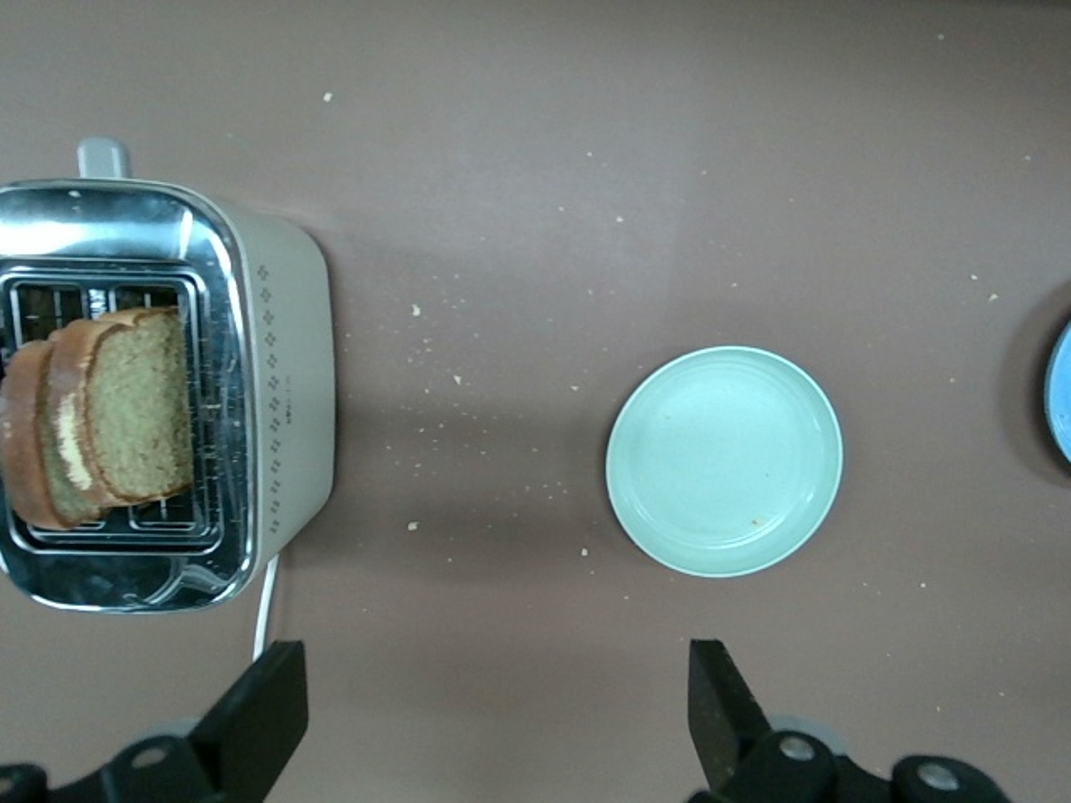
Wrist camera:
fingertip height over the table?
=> I'd estimate 0.390 m.
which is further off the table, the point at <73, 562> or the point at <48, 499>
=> It's the point at <48, 499>.
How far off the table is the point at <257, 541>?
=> It's 0.173 m up.
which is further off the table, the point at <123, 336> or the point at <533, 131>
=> It's the point at <123, 336>.
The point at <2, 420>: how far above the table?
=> Its height is 0.227 m.
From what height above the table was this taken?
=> It's 0.542 m up.
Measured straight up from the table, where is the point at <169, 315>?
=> It's 0.163 m up.
